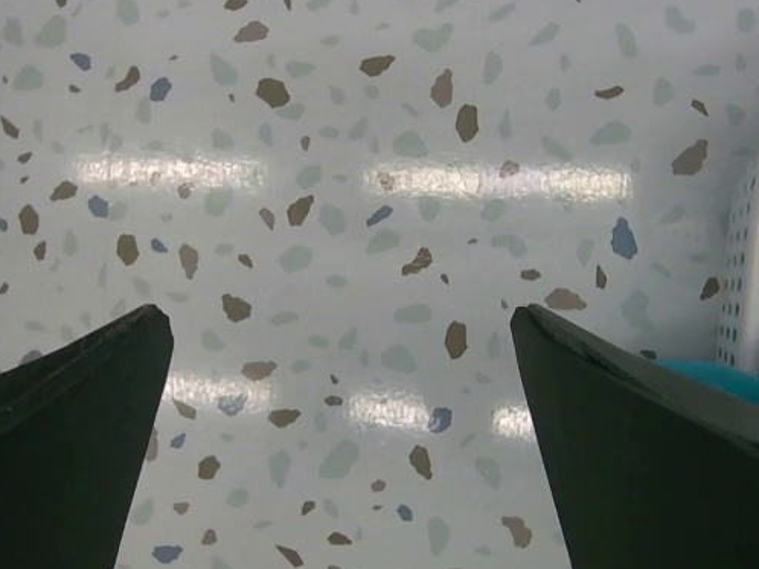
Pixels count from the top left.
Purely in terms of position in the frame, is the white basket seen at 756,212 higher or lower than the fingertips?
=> Higher.
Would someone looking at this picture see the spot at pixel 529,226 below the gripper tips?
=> No.
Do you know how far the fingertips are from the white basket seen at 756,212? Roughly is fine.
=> 17 centimetres.
